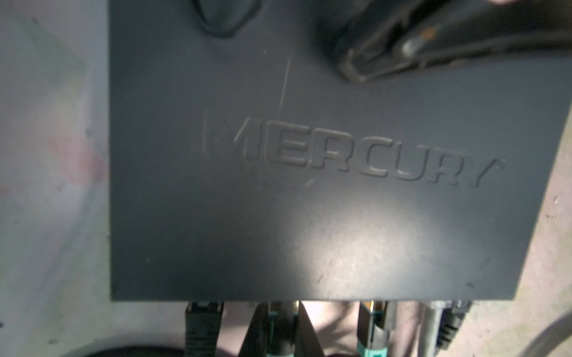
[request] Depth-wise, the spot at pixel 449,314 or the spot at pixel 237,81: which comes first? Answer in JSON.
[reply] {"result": "spot at pixel 237,81"}
